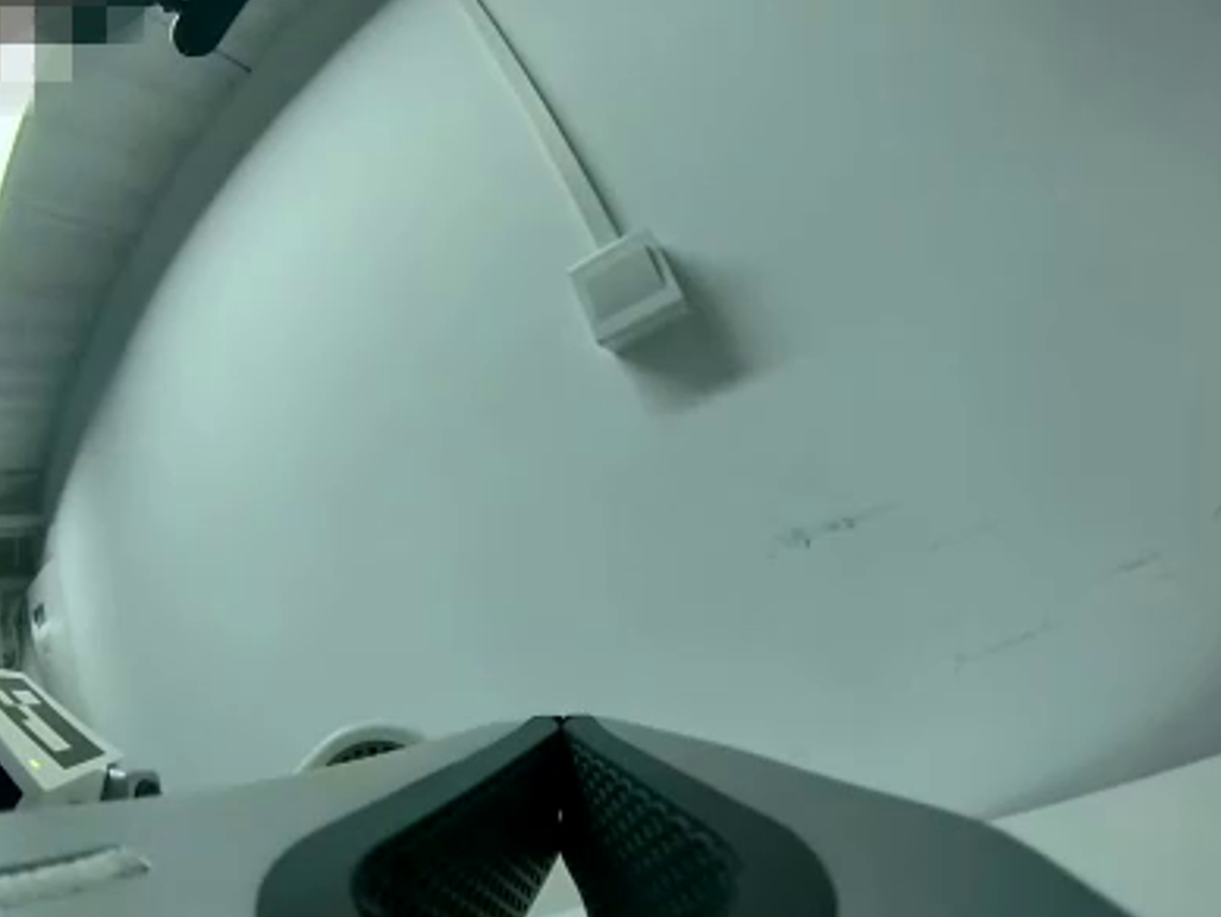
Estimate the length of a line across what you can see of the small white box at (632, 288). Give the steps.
Actual size ≈ 8.0 cm
Endpoints: (585, 312), (669, 270)
Size in the image = sqrt((669 - 585)^2 + (312 - 270)^2) = 94 px
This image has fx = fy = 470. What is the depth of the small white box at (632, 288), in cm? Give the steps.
Distance from the camera = focal length * actual size / size in the image = 470 * 8.0 / 94 = 40.0 cm
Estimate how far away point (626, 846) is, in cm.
7.8
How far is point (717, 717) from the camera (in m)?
0.40
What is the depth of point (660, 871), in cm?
6.7
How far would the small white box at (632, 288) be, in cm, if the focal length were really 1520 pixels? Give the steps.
Distance from the camera = focal length * actual size / size in the image = 1520 * 8.0 / 94 = 129.4 cm
